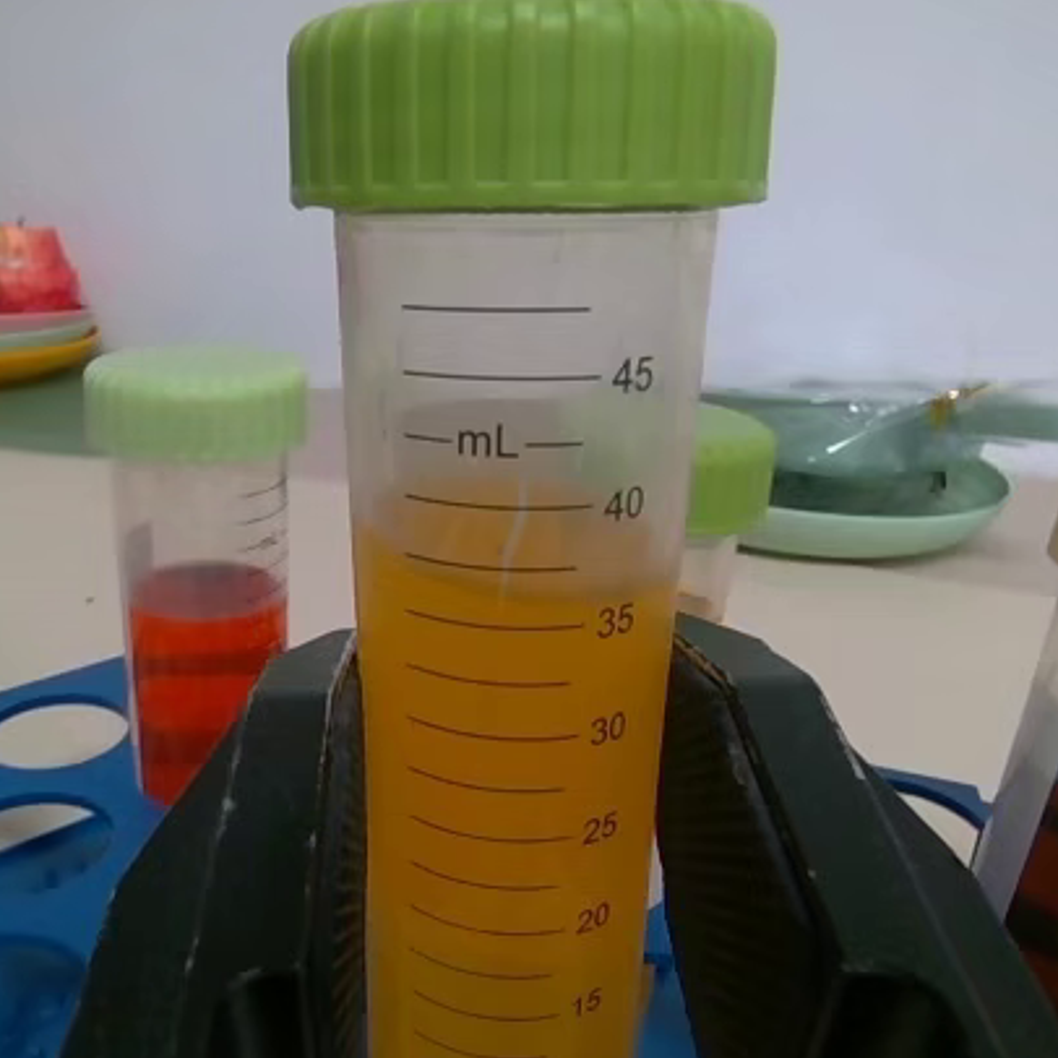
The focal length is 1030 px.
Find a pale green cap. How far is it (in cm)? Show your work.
Location: (157, 402)
Edge pixels: (87, 405), (306, 405)
Size in the image = 306 − 87 = 219 px
True size ≈ 3.4 cm
Depth = focal length × true size / size in the image = 1030 × 3.4 / 219 = 16.0 cm
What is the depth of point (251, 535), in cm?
16.7
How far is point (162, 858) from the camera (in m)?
0.065
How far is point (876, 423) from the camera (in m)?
0.433
